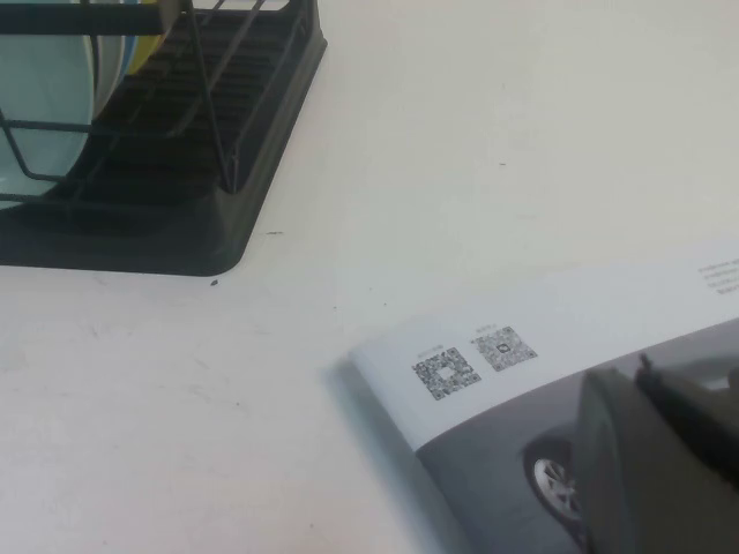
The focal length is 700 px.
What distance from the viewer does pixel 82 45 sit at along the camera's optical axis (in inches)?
12.66

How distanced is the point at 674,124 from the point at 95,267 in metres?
0.361

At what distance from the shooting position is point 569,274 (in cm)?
31.8

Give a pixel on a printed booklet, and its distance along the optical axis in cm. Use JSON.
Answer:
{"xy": [554, 347], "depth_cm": 27.7}

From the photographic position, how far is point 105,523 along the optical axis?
248 mm

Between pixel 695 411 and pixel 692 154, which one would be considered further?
pixel 692 154

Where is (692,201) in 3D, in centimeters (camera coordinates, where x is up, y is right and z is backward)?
(4.6, 18.1, -38.4)

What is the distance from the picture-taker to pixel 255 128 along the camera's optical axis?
0.405m

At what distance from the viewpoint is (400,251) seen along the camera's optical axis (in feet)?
1.184

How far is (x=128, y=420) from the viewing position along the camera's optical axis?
11.12 inches

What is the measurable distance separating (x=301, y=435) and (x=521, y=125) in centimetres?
27.9

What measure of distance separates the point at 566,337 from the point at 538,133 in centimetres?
20.8

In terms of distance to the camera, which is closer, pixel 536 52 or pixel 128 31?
pixel 128 31

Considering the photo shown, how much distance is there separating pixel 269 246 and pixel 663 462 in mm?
302

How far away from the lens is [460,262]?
351 mm

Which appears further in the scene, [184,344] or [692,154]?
[692,154]

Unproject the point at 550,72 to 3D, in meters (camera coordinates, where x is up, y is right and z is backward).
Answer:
(0.158, 0.140, -0.519)

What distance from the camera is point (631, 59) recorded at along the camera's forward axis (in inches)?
20.87
